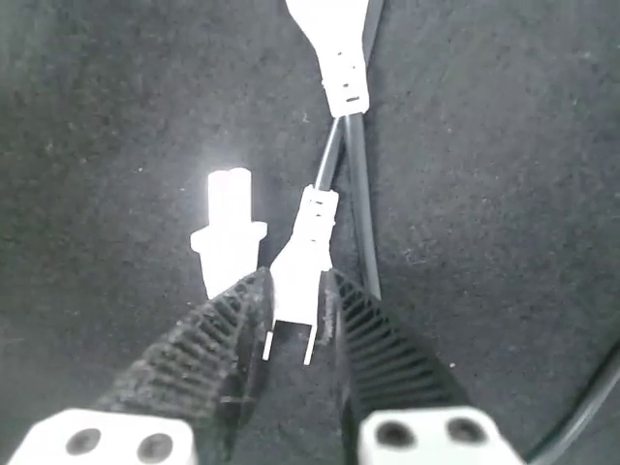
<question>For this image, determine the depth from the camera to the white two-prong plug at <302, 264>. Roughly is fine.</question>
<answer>124 mm</answer>
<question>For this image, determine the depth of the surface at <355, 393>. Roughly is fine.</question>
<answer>85 mm</answer>
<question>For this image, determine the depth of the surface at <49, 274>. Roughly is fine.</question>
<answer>134 mm</answer>
